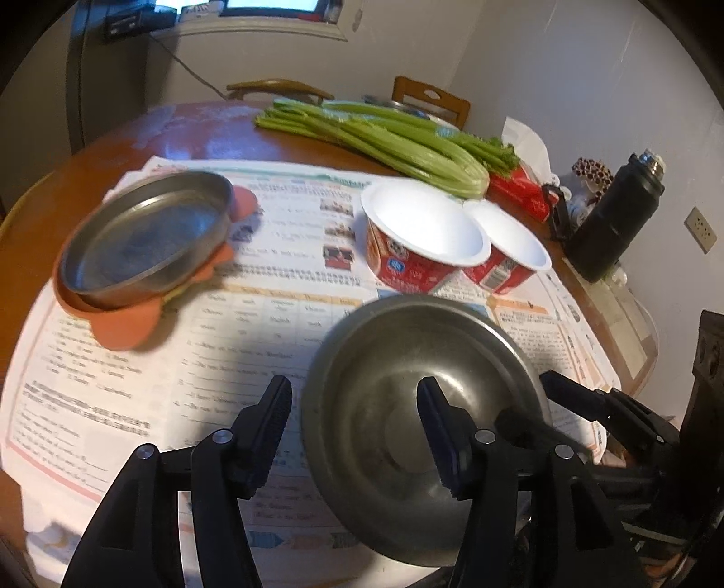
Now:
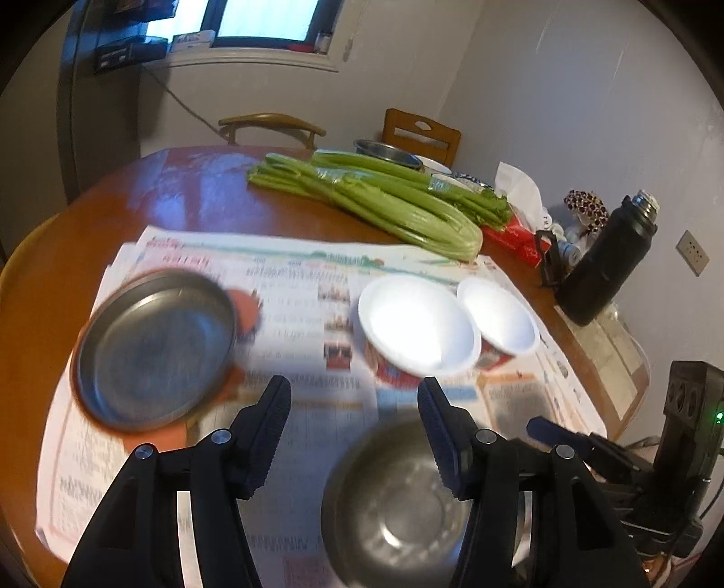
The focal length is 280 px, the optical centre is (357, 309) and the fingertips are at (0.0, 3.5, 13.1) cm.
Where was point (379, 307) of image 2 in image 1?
[385, 202]
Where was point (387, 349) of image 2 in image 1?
[392, 233]
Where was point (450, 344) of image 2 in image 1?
[458, 242]
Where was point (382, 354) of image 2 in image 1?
[386, 237]
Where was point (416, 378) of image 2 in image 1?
[422, 266]
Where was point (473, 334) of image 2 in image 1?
[482, 238]
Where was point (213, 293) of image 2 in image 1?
[212, 190]
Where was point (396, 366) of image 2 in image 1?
[402, 248]
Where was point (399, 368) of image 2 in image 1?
[405, 251]
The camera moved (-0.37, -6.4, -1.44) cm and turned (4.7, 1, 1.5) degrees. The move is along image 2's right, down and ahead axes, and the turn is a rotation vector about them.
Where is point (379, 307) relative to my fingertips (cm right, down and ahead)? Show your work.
Same point in image 1: (385, 202)
Lens distortion: small
Corrected for the turn = (385, 202) rotated by (-4.7, -1, -1.5) degrees = (377, 227)
Shift in y = 227 - 307 = -80 px
Pixels from centre = 227 - 309 = -82 px
Depth = (focal length * move down - pixels from centre * move ahead) / shift = (280 * (-6.4) - (-82) * (-1.44)) / (-80) = (-1792 - 118.08) / (-80) = -1910.08 / (-80) = 23.9 cm
Right of the camera = (x - centre x) * depth / focal length = (379 - 357) * 23.9 / 280 = 1.9 cm
Down from the camera = (y - centre y) * depth / focal length = (307 - 309) * 23.9 / 280 = -0.2 cm
Offset = (right, down, depth) - fingertips = (1.9, -0.2, 23.9) - (0.0, 3.5, 13.1) = (1.9, -3.7, 10.8) cm
Would the fingertips close on that exact spot? no
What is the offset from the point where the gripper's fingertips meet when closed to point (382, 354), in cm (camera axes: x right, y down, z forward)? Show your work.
Same point in image 1: (386, 237)
Lens distortion: small
Corrected for the turn = (386, 237) rotated by (-4.7, -1, -1.5) degrees = (379, 260)
Shift in y = 260 - 354 = -94 px
Pixels from centre = 260 - 309 = -49 px
Depth = (focal length * move down - pixels from centre * move ahead) / shift = (280 * (-6.4) - (-49) * (-1.44)) / (-94) = (-1792 - 70.56) / (-94) = -1862.56 / (-94) = 19.8 cm
Right of the camera = (x - centre x) * depth / focal length = (382 - 357) * 19.8 / 280 = 1.8 cm
Down from the camera = (y - centre y) * depth / focal length = (354 - 309) * 19.8 / 280 = 3.2 cm
Offset = (right, down, depth) - fingertips = (1.8, 3.2, 19.8) - (0.0, 3.5, 13.1) = (1.8, -0.3, 6.7) cm
Would the fingertips close on that exact spot? no
